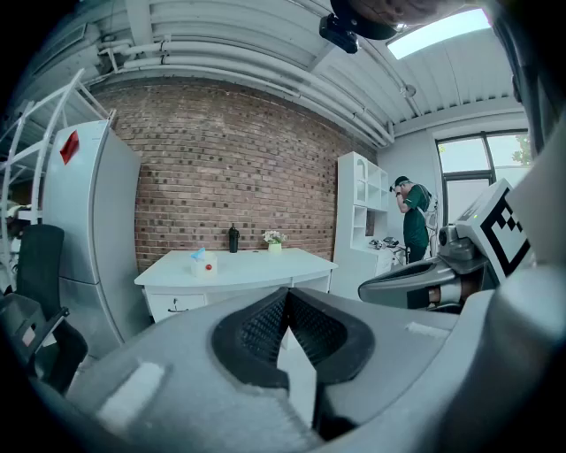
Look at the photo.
<question>In this picture, how far from the camera is the spot at <386, 244>? Round it.</question>
<answer>Measured from the camera, the spot at <386, 244> is 4 ft away.</answer>
<question>In this picture, how far from the camera is the spot at <206, 222>? Round it.</question>
<answer>Measured from the camera, the spot at <206, 222> is 3 ft away.</answer>
<question>In this picture, how far from the camera is the spot at <388, 243>? Round it.</question>
<answer>Measured from the camera, the spot at <388, 243> is 5 ft away.</answer>
<question>In this picture, how far from the camera is the spot at <340, 161>? Round it.</question>
<answer>Measured from the camera, the spot at <340, 161> is 5 ft away.</answer>
<question>In this picture, how far from the camera is the spot at <382, 180>? Round it.</question>
<answer>Measured from the camera, the spot at <382, 180> is 6 ft away.</answer>
<question>In this picture, how far from the camera is the spot at <279, 163>? Round it.</question>
<answer>Measured from the camera, the spot at <279, 163> is 4 ft away.</answer>
<question>is the camera less than 6 ft away from the spot at <295, 280>
True or false?</question>
<answer>True.</answer>
<question>How far apart, point to point, are the spot at <388, 243> and the spot at <295, 280>? Round it.</question>
<answer>The real-world distance between the spot at <388, 243> and the spot at <295, 280> is approximately 5 ft.</answer>
